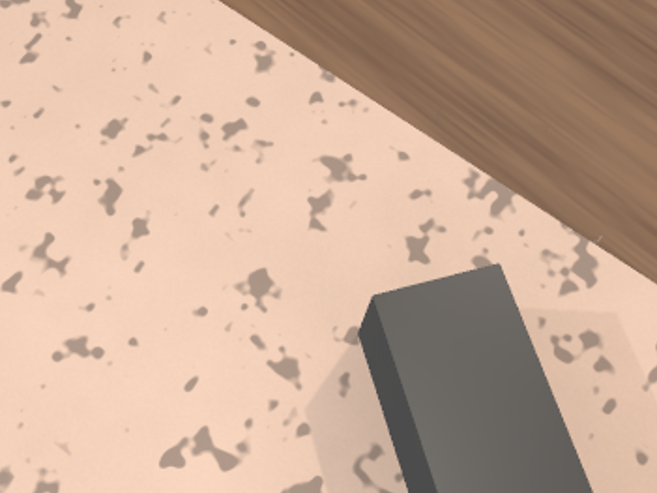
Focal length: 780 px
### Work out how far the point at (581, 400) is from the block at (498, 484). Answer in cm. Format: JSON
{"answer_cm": 4.4}

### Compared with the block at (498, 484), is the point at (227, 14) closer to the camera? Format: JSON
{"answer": false}

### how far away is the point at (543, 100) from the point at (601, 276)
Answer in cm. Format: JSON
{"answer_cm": 4.8}

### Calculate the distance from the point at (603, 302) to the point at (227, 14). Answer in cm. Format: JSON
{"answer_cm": 12.0}

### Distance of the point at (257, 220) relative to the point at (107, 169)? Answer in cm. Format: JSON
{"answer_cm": 4.0}

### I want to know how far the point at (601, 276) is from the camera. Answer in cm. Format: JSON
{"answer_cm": 18.7}

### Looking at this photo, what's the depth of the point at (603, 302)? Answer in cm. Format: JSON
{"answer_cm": 18.5}

